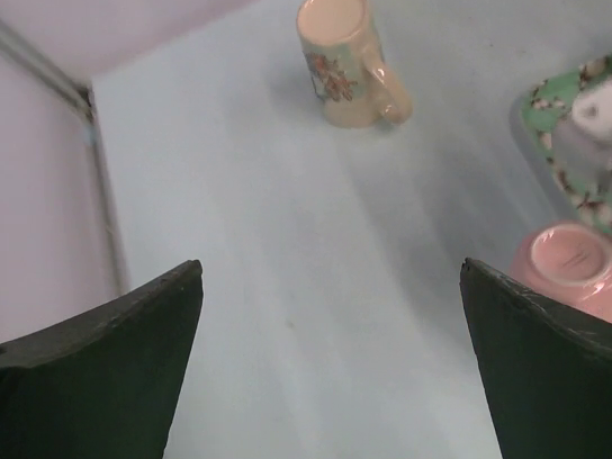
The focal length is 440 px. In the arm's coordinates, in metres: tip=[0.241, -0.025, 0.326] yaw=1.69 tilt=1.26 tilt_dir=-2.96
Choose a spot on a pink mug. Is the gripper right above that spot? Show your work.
Pink mug: pixel (572, 264)
Where the gripper would land: (397, 350)
Offset right in the picture ~ 0.124 m
Offset up in the picture ~ 0.035 m
Picture right, in the arm's axes = (cos(yaw), sin(yaw)) = (cos(1.69), sin(1.69)) = (-0.119, 0.993)
Picture up, in the arm's axes = (-sin(yaw), cos(yaw)) = (-0.993, -0.119)
Move = offset right * picture right + offset up * picture up = 0.124 * (-0.119, 0.993) + 0.035 * (-0.993, -0.119) = (-0.050, 0.119) m
Goal = tip + move = (0.241, -0.025) + (-0.050, 0.119) = (0.191, 0.094) m
Distance to move = sqrt((-0.050)**2 + 0.119**2) = 0.129 m
Lined up (within 0.02 m)? 0.129 >= 0.02, so no
